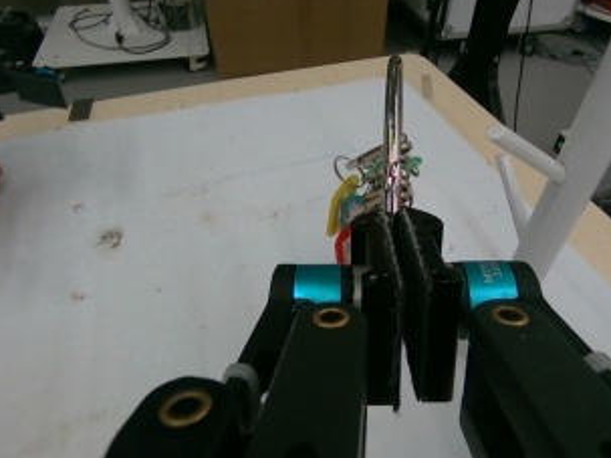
(1) Give me the depth of pixel (259, 265).
Solution: around 32.7 cm
(2) distance from camera to pixel (55, 57)?
Solution: around 187.3 cm
(3) Depth comparison between pixel (236, 327) and pixel (192, 29): which is farther?
Solution: pixel (192, 29)
(4) Let me know how far beyond pixel (428, 190) pixel (551, 134) sits along the viewing direction.
Solution: around 125.4 cm
(5) Need depth of pixel (245, 208) from the camera.
Solution: around 37.2 cm
